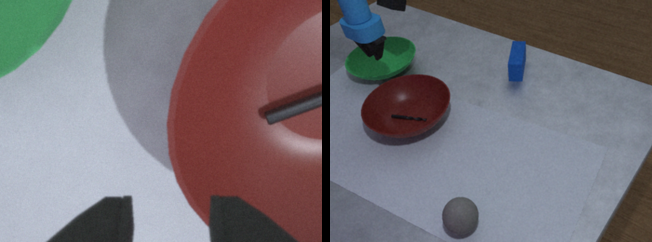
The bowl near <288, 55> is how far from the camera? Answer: About 19.8 cm.
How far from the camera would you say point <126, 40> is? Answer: The camera is 19.9 cm from point <126, 40>.
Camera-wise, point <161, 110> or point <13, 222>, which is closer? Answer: Going with point <161, 110>.
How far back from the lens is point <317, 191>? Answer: That's 22.8 cm.
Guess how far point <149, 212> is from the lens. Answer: Roughly 26.3 cm from the viewpoint.
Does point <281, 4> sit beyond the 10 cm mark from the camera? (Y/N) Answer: Y.
